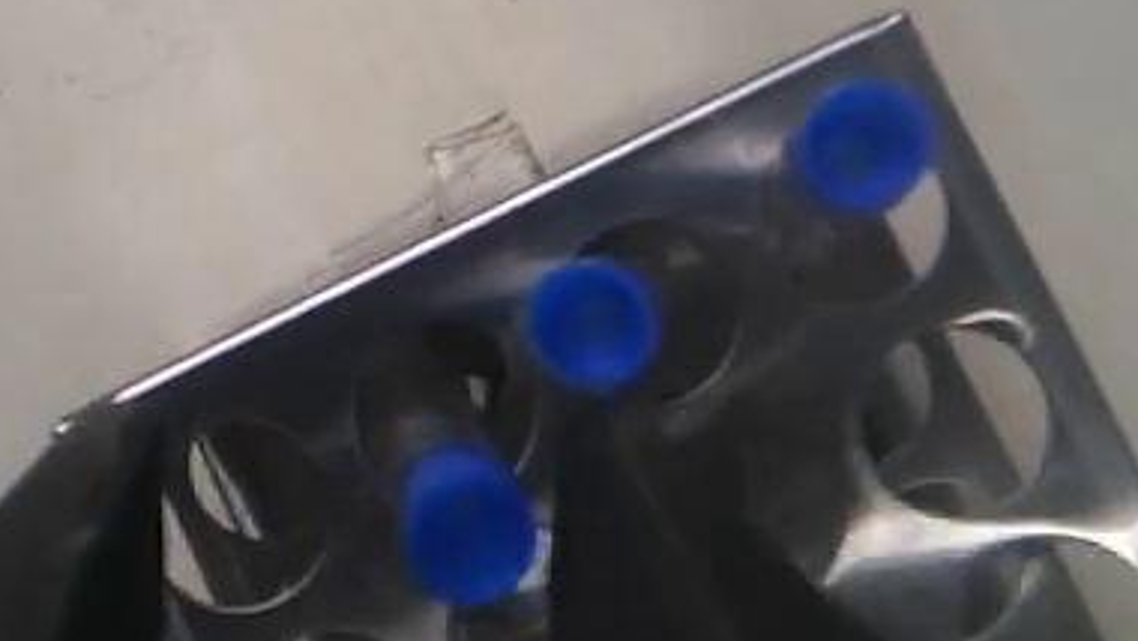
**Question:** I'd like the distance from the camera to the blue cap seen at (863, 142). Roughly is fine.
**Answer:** Approximately 14 centimeters

